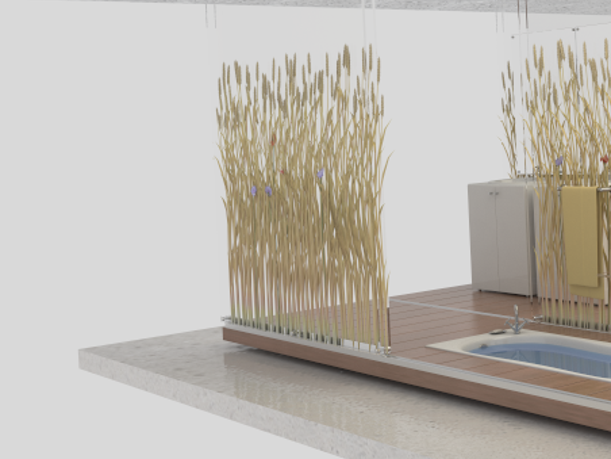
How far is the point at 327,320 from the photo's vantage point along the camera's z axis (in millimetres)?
7081

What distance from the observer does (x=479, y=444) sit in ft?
17.6

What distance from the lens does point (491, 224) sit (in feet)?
28.5

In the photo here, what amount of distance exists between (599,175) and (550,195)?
43 centimetres

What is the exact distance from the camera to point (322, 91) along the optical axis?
692 cm

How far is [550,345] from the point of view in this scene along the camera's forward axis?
270 inches

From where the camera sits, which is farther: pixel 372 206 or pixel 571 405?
pixel 372 206

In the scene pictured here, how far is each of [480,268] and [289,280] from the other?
2002 mm

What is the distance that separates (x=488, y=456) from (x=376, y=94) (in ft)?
7.44

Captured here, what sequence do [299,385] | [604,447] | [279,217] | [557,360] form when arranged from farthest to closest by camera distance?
[279,217]
[299,385]
[557,360]
[604,447]

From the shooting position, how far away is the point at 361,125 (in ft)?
21.7

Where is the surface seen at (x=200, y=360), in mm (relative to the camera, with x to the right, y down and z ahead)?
(-651, 823, 7797)

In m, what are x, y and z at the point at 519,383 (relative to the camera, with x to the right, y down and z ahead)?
(1.03, 0.75, 5.78)

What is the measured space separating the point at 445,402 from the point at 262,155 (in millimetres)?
2145

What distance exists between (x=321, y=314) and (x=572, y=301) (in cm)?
150

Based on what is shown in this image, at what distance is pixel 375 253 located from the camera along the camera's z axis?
261 inches

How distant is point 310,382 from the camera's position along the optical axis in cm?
692

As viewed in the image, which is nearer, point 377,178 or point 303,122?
point 377,178

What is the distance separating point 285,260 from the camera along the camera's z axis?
7.42 meters

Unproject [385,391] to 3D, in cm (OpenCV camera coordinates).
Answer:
(44, 87, 654)

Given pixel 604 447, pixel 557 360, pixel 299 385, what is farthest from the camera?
pixel 299 385

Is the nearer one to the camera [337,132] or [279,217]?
[337,132]

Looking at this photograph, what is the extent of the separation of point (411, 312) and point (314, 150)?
1635mm
